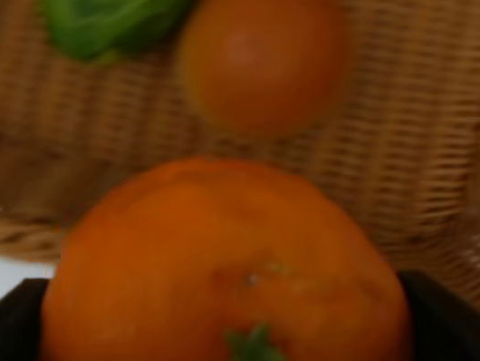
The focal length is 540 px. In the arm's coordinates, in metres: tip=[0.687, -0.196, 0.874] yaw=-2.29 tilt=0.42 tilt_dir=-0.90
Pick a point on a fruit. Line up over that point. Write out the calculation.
Fruit: at (263, 53)
Spot straight below the gripper: (225, 304)
Gap right in the image ≈ 0.022 m
Gap up in the image ≈ 0.072 m
Image right, in the arm's axes = (cos(yaw), sin(yaw)) = (cos(-2.29), sin(-2.29)) = (-0.659, -0.752)
Image up, in the arm's axes = (-sin(yaw), cos(yaw)) = (0.752, -0.659)
Move = gap right × image right + gap up × image up = 0.022 × (-0.659, -0.752) + 0.072 × (0.752, -0.659) = (0.040, -0.064) m
Goal = tip + move = (0.687, -0.196) + (0.040, -0.064) = (0.727, -0.260) m
Distance to move = √(0.040² + (-0.064)²) = 0.075 m
Lined up before moving (within 0.02 m)? 0.075 ≥ 0.02, so no
